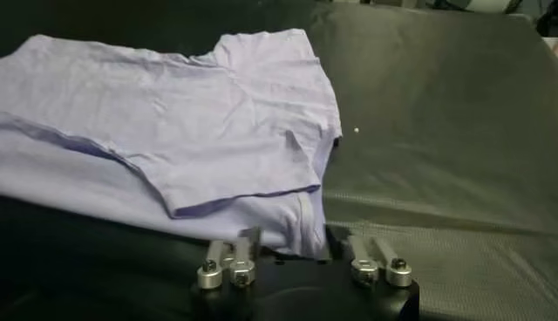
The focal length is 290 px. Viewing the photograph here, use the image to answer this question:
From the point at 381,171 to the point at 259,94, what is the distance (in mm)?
198

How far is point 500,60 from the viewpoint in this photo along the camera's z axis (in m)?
0.45

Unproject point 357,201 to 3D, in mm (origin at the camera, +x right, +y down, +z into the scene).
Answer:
(81, 39, 303)

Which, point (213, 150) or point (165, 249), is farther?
point (213, 150)

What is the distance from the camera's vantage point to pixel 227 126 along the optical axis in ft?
1.20

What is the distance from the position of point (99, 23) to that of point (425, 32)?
2.105 feet

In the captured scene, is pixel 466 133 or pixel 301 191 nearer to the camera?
pixel 301 191

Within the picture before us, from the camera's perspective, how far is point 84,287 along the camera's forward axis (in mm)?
261

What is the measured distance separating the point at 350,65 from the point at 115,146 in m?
0.36

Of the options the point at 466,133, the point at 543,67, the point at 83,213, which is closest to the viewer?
the point at 83,213

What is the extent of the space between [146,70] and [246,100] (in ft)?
0.60

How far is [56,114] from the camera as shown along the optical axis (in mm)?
385

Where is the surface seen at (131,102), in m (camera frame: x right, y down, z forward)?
(-0.206, -0.086, 0.394)

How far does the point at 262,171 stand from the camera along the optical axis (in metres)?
0.32

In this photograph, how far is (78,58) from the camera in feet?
1.55

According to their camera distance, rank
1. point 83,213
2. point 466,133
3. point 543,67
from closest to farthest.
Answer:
point 83,213, point 466,133, point 543,67

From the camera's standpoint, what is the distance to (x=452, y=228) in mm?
279

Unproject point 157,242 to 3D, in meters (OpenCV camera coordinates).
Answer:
(-0.122, 0.077, 0.283)

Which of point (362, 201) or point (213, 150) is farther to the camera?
point (213, 150)

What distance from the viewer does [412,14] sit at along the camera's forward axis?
1.833 ft

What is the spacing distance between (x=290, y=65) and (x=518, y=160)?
0.32 m

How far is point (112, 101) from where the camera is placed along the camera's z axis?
398 millimetres

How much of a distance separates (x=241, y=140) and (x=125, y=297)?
7.72 inches
